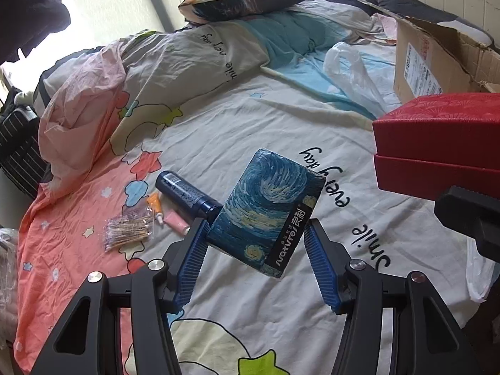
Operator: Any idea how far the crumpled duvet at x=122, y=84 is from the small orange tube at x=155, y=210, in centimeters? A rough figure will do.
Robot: 38 centimeters
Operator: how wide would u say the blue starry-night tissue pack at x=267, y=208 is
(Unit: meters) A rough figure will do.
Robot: 0.04 meters
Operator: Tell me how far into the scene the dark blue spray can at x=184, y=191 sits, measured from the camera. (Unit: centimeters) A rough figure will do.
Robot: 30 centimeters
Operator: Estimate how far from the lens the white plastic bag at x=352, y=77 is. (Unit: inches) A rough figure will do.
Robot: 13 inches
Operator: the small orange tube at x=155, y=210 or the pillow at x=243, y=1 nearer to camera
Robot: The small orange tube
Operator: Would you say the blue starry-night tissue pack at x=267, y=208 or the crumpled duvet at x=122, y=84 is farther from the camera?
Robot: The crumpled duvet
